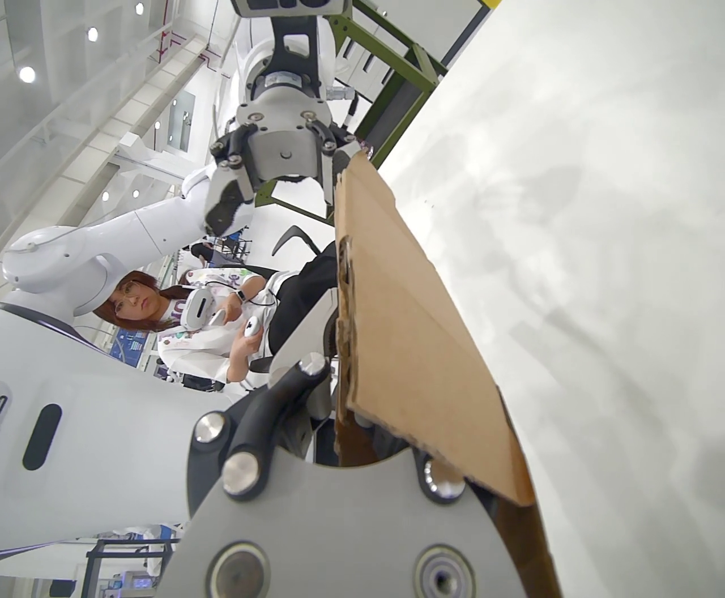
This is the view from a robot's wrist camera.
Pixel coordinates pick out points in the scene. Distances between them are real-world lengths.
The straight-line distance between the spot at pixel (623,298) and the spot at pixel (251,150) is 295 mm.
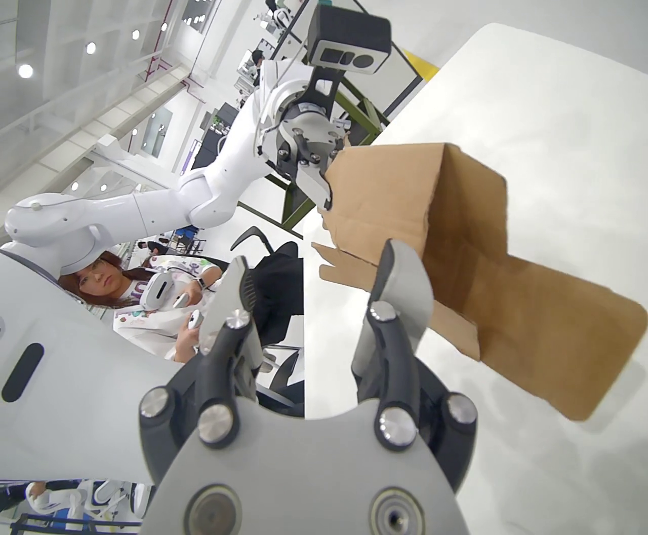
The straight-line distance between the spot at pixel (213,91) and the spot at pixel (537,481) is 7328 mm.
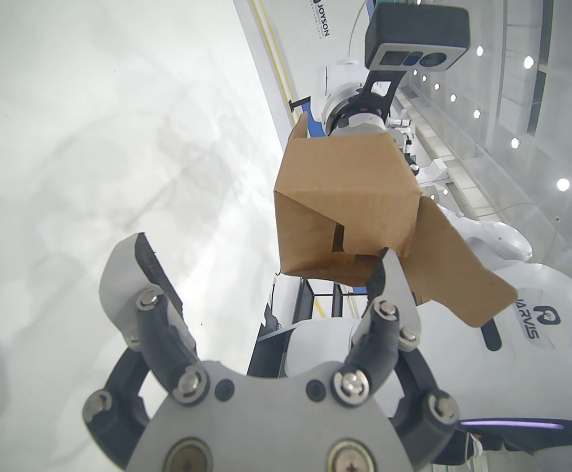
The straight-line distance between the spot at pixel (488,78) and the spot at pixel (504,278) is 5788 mm.
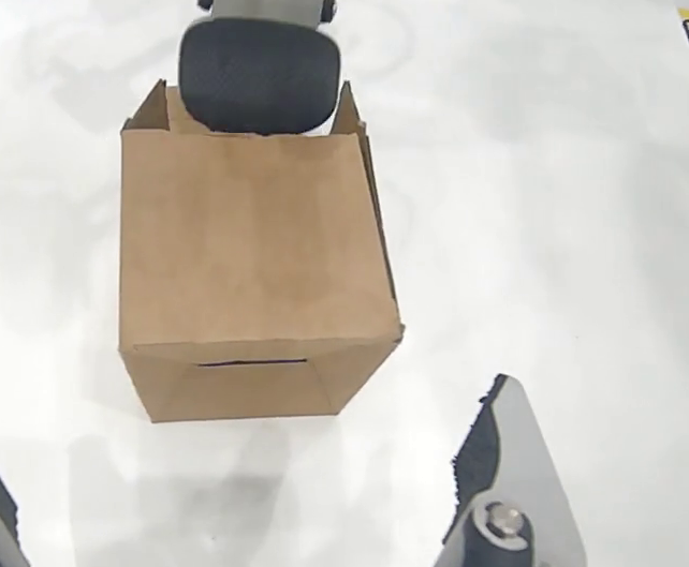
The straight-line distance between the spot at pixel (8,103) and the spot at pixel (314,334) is 232 mm.
